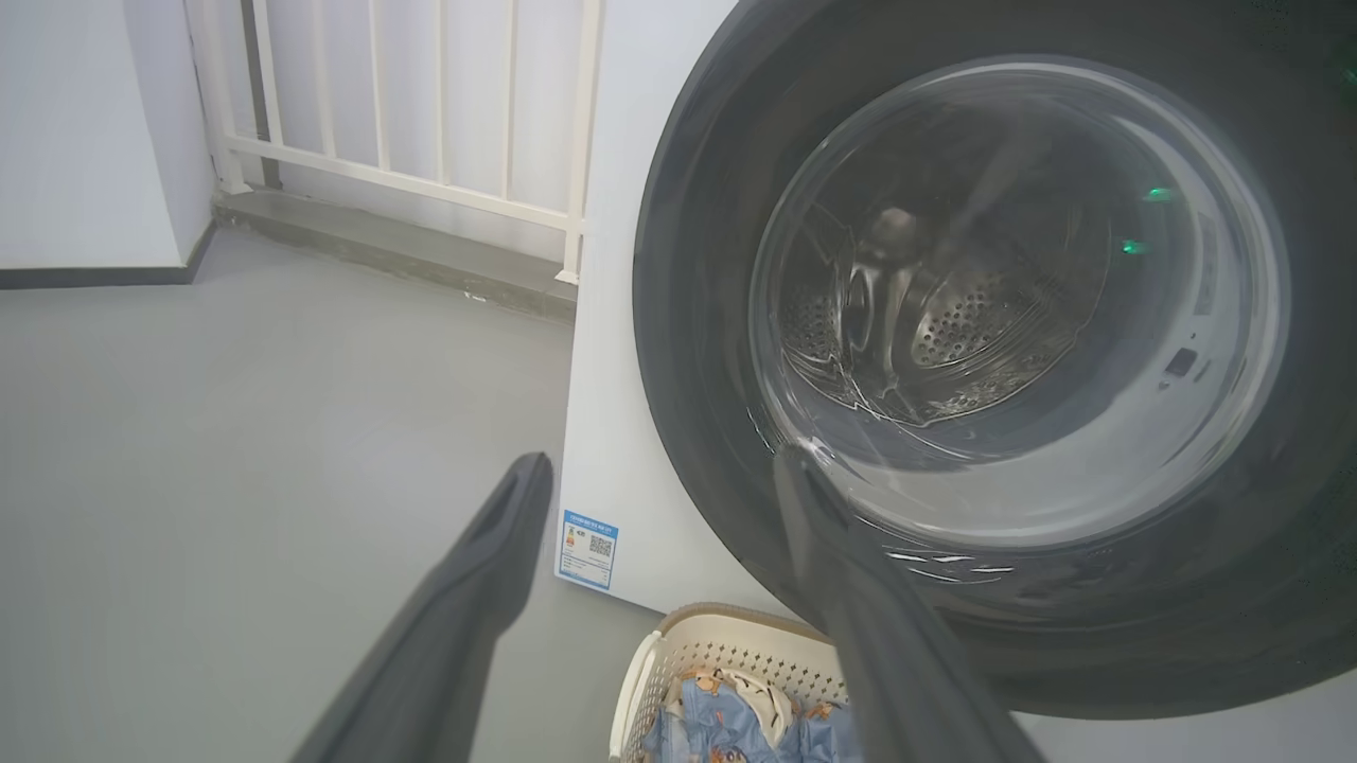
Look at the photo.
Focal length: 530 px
The blue sticker: how wide?
69 millimetres
Identify whichever of the white railing and the steel drum lies farther from the camera.
the white railing
How far would I have to move to get from the blue sticker to the steel drum in a straight line?
459 millimetres
